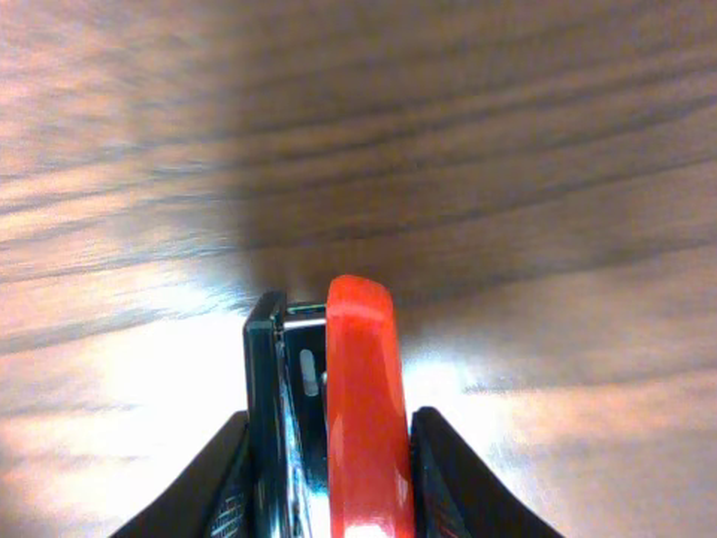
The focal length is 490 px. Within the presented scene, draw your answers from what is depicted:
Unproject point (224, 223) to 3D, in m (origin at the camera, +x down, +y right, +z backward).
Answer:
(-0.010, -0.030, -0.106)

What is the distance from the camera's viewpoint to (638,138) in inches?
3.97

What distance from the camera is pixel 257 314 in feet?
0.28

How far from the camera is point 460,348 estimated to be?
4.46 inches

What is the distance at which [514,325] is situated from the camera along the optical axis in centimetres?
11.2

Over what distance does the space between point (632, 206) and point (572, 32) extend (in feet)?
0.12

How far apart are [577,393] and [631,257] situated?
0.03m

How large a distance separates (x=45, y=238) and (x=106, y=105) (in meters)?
0.03

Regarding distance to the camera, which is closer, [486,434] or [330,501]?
[330,501]

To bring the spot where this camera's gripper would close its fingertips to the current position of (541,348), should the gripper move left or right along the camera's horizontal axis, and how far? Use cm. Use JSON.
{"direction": "right", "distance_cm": 4.6}

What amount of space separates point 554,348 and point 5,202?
0.423ft

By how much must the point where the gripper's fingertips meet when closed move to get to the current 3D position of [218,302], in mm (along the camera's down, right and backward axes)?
(-27, -28, -16)

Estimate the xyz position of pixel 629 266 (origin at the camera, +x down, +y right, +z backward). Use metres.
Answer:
(0.000, 0.059, -0.108)

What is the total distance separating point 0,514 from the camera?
12.7 cm

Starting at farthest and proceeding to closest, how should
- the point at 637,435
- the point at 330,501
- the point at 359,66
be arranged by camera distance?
the point at 637,435 > the point at 359,66 > the point at 330,501

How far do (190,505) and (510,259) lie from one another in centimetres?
7.9

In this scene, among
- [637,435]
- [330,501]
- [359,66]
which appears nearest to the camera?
[330,501]

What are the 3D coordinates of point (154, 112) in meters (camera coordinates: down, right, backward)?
(-0.033, -0.043, -0.100)

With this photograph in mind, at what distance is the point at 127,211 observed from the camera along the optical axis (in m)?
0.10

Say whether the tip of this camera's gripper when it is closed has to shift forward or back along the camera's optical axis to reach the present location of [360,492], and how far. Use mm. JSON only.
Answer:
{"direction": "back", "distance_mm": 20}

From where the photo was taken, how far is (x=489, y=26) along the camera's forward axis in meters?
0.10

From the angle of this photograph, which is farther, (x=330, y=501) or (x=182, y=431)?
(x=182, y=431)

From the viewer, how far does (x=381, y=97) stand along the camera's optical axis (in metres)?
0.10

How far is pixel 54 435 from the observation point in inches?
4.74

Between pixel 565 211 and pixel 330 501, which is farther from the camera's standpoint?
pixel 565 211

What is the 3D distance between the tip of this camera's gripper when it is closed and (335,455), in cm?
1.9

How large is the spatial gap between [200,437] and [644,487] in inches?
4.39
